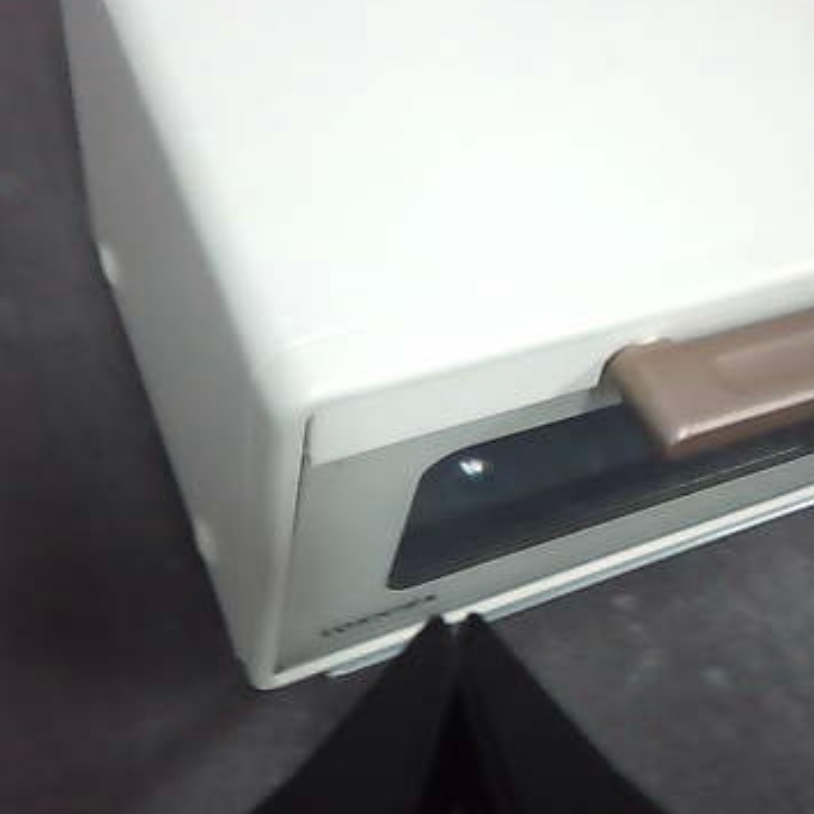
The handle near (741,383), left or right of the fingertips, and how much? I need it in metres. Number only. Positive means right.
+0.064

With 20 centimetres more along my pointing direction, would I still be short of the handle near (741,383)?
nope

